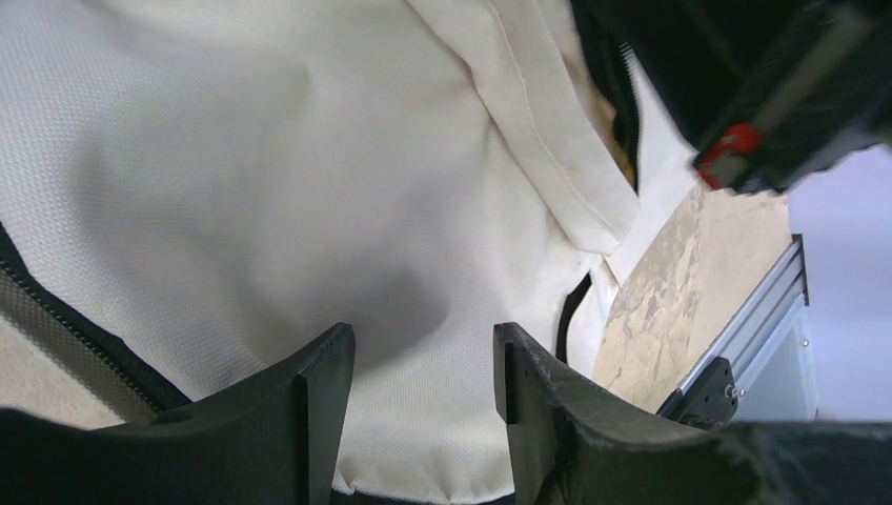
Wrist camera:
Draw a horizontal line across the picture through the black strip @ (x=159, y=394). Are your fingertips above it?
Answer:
yes
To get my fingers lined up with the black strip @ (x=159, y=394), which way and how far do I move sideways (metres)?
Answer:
0.085 m left
